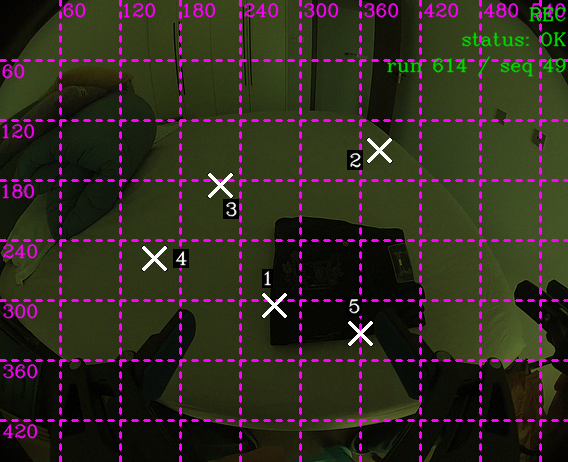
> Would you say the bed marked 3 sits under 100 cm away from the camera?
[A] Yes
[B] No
A
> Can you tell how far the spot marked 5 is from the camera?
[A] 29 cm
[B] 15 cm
A
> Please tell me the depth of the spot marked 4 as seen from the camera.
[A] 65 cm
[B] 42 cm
B
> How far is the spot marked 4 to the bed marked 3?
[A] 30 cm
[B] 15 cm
A
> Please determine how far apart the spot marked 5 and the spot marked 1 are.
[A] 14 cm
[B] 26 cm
A
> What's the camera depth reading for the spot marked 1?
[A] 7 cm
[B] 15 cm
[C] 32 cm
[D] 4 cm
C
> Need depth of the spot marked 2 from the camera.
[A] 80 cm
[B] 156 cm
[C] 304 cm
A
